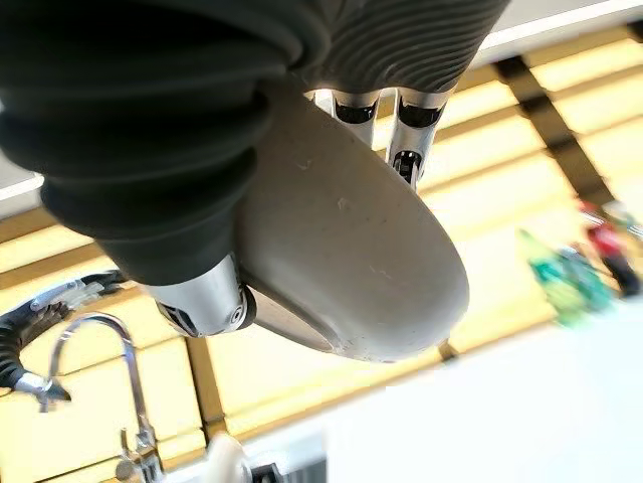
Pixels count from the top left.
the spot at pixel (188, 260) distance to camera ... 80 millimetres
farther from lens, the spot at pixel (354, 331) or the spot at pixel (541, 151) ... The spot at pixel (541, 151)
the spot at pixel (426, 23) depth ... 82 millimetres
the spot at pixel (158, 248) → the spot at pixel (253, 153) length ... 32 millimetres
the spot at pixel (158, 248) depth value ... 75 millimetres
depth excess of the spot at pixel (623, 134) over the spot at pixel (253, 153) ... 932 millimetres
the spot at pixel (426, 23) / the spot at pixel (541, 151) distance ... 1225 millimetres
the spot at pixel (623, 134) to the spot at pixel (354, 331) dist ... 1416 millimetres
